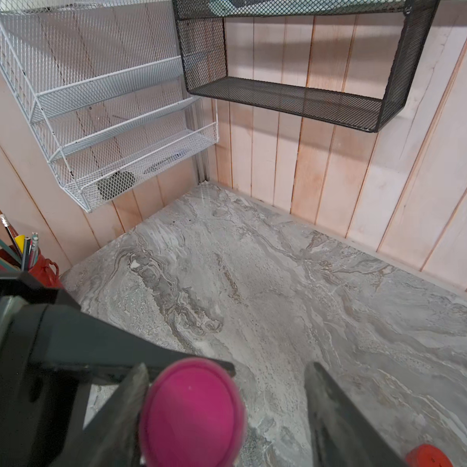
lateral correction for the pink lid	13 millimeters left
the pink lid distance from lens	83 millimeters
